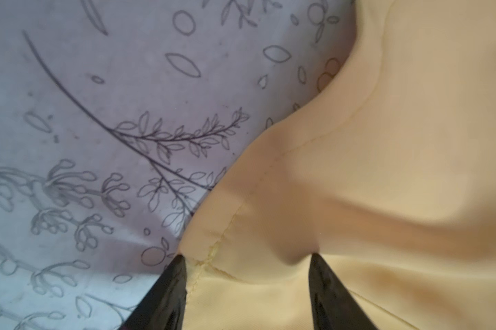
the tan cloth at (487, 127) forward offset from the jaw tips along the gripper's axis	0.8 in
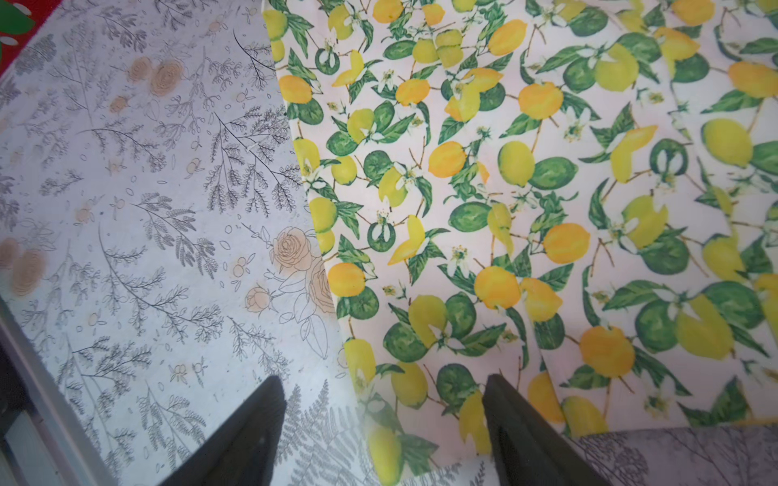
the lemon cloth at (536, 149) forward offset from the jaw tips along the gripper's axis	4.1 in
